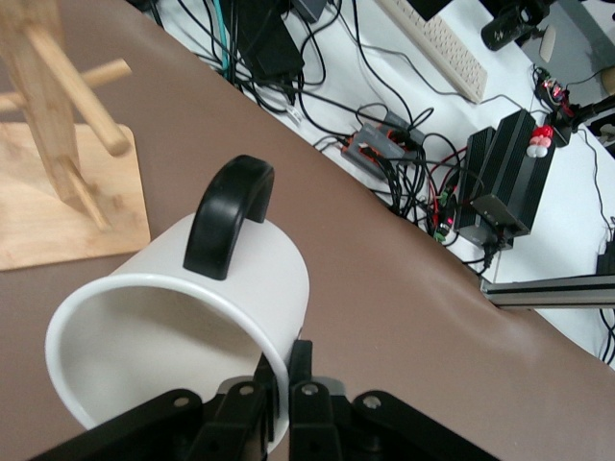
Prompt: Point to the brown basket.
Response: I can't find the brown basket in this picture.

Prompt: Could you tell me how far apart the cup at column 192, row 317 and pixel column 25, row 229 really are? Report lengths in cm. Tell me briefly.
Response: ~31.3 cm

